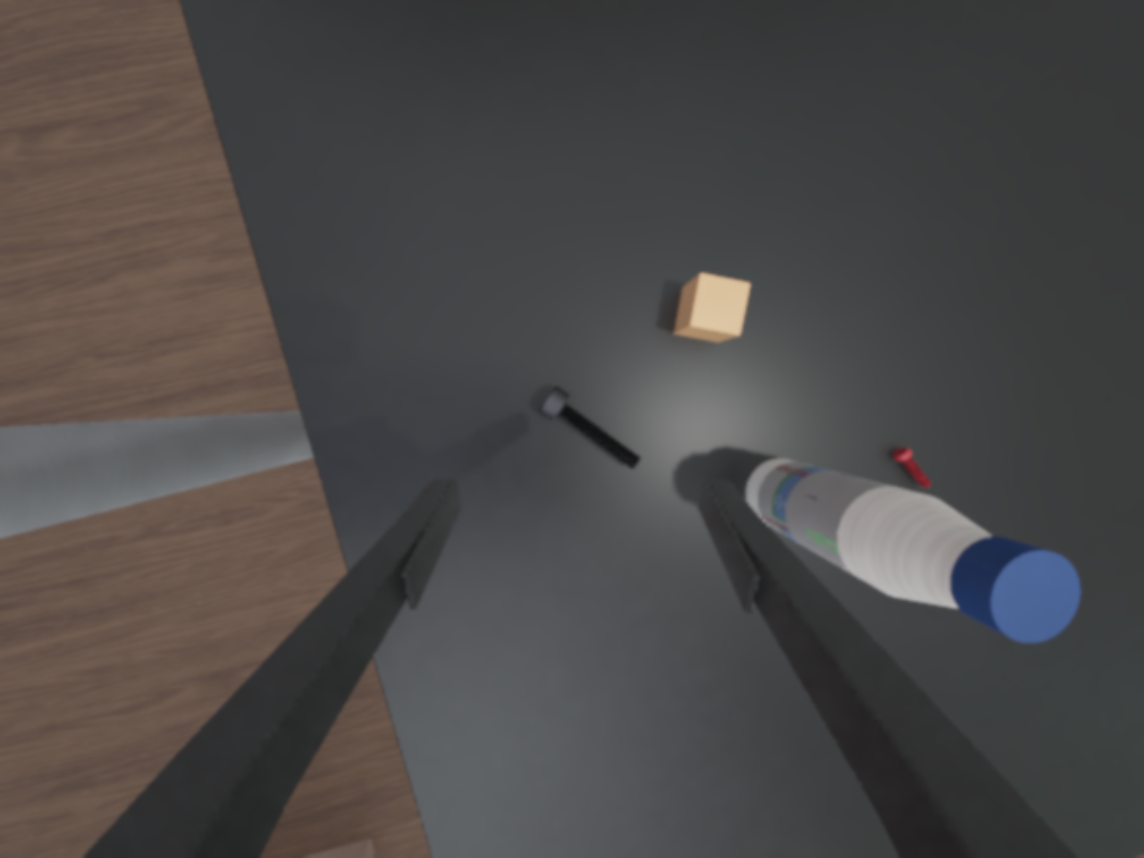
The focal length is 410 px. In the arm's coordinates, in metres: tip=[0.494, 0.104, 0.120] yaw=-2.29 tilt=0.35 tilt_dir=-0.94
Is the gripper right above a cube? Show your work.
Cube: at (712, 308)
Spot straight below the gripper: (562, 443)
Error right in the picture ~ 0.082 m
Error up in the picture ~ 0.078 m
Picture right, in the arm's axes = (cos(yaw), sin(yaw)) = (cos(-2.29), sin(-2.29)) = (-0.659, -0.752)
Picture up, in the arm's axes = (-sin(yaw), cos(yaw)) = (0.752, -0.659)
Move = error right * picture right + error up * picture up = 0.082 * (-0.659, -0.752) + 0.078 * (0.752, -0.659) = (0.005, -0.113) m
Goal = tip + move = (0.494, 0.104) + (0.005, -0.113) = (0.499, -0.009) m
Distance to move = sqrt(0.005**2 + (-0.113)**2) = 0.113 m
Lined up (within 0.02 m)? 0.113 >= 0.02, so no
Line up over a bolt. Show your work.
Bolt: at (576, 419)
Spot straight below the gripper: (562, 443)
Error right in the picture ~ 0.008 m
Error up in the picture ~ 0.015 m
Picture right, in the arm's axes = (cos(yaw), sin(yaw)) = (cos(-2.29), sin(-2.29)) = (-0.659, -0.752)
Picture up, in the arm's axes = (-sin(yaw), cos(yaw)) = (0.752, -0.659)
Move = error right * picture right + error up * picture up = 0.008 * (-0.659, -0.752) + 0.015 * (0.752, -0.659) = (0.006, -0.016) m
Goal = tip + move = (0.494, 0.104) + (0.006, -0.016) = (0.500, 0.088) m
Distance to move = sqrt(0.006**2 + (-0.016)**2) = 0.017 m
Lined up already (within 0.02 m)? 0.017 < 0.02, so yes
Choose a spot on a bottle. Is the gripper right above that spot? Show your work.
Bottle: at (917, 547)
Spot straight below the gripper: (562, 443)
Error right in the picture ~ 0.128 m
Error up in the picture ~ -0.026 m
Picture right, in the arm's axes = (cos(yaw), sin(yaw)) = (cos(-2.29), sin(-2.29)) = (-0.659, -0.752)
Picture up, in the arm's axes = (-sin(yaw), cos(yaw)) = (0.752, -0.659)
Move = error right * picture right + error up * picture up = 0.128 * (-0.659, -0.752) + (-0.026) * (0.752, -0.659) = (-0.104, -0.079) m
Goal = tip + move = (0.494, 0.104) + (-0.104, -0.079) = (0.390, 0.025) m
Distance to move = sqrt((-0.104)**2 + (-0.079)**2) = 0.131 m
Lined up (within 0.02 m)? 0.131 >= 0.02, so no
